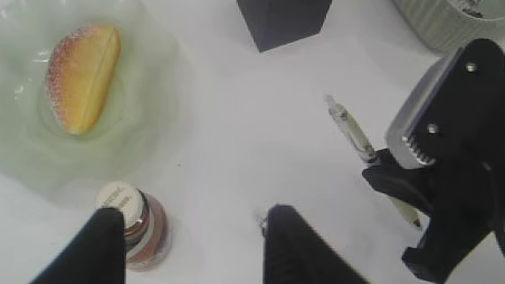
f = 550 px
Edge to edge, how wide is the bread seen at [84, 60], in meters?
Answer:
0.060 m
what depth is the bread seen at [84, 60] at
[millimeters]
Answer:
529 mm
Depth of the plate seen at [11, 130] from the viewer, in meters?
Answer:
0.546 m
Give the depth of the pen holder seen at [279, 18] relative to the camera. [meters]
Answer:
0.535 m
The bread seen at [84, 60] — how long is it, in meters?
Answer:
0.106 m
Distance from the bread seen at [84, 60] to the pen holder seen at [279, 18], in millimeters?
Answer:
194 mm
